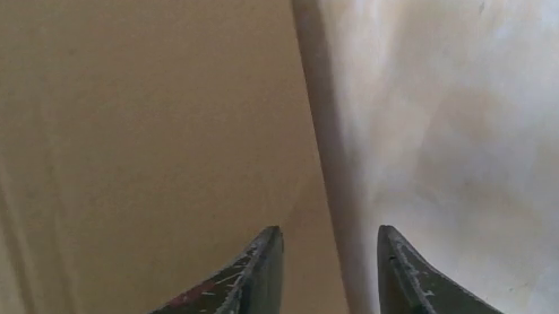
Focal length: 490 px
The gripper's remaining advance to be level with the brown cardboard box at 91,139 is 9 millimeters.
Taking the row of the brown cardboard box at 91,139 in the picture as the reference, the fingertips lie below it.
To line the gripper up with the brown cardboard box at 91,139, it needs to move 63 millimeters left.
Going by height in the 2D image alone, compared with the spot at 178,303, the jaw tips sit higher.
